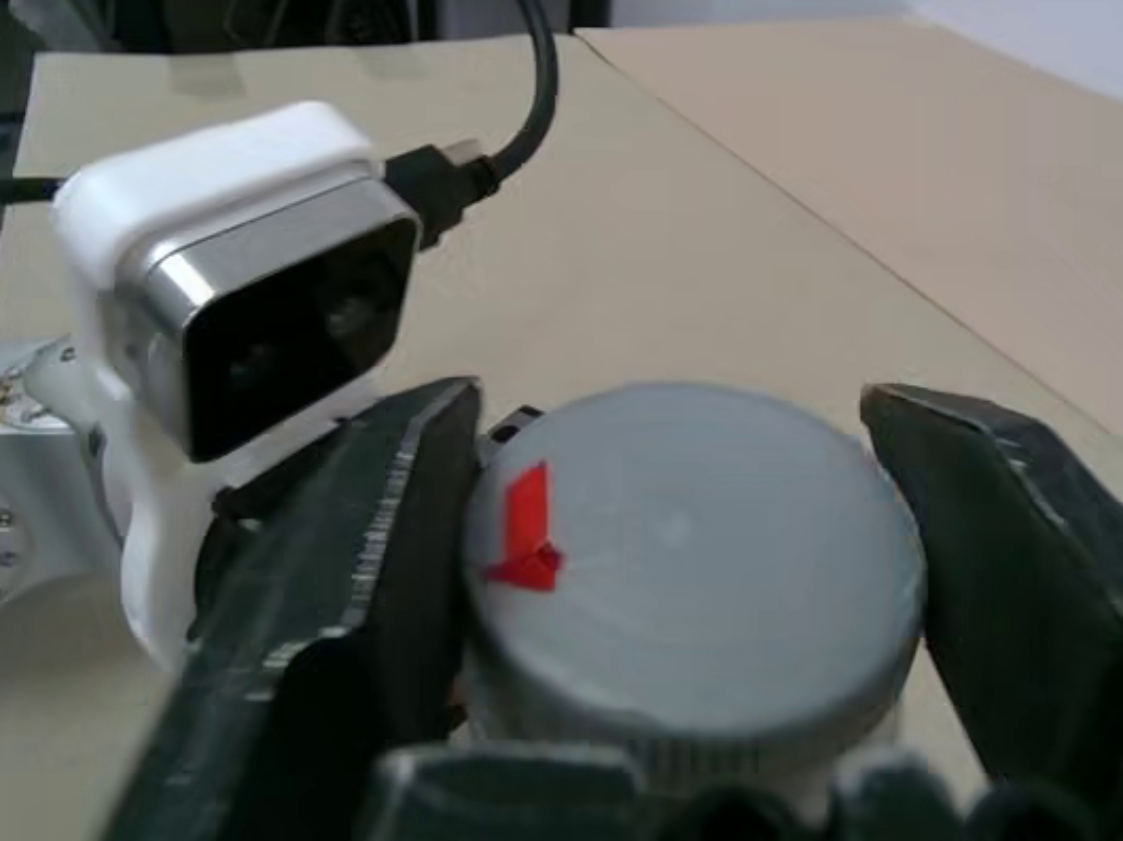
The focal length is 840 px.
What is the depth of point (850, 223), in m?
0.47
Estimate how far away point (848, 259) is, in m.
0.44
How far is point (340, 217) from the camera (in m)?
0.12
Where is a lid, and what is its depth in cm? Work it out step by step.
Position in the image: (685, 564)
Edges: (462, 570), (923, 605)
Span in the image = sqrt((923 - 462)^2 + (605 - 570)^2) = 462 px
Real span ≈ 4.3 cm
Distance from the camera = focal length * real span / span in the image = 840 * 4.3 / 462 = 7.8 cm
